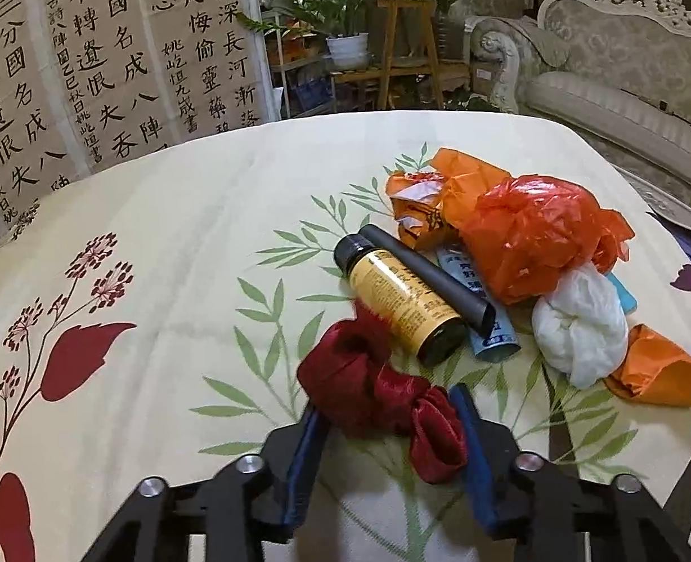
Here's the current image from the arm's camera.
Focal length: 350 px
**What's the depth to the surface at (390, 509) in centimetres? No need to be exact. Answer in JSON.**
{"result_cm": 10}

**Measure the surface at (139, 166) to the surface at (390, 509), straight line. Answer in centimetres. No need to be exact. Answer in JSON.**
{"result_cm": 42}

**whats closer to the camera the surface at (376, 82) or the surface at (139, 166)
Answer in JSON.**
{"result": "surface at (139, 166)"}

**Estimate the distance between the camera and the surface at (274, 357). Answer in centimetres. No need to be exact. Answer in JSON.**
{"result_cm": 14}

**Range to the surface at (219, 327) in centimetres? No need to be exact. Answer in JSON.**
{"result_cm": 16}

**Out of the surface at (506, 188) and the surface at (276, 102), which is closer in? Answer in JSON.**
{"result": "surface at (506, 188)"}

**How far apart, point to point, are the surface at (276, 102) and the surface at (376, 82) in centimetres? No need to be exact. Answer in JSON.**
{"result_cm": 44}

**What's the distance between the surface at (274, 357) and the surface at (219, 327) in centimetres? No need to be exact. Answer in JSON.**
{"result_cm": 4}

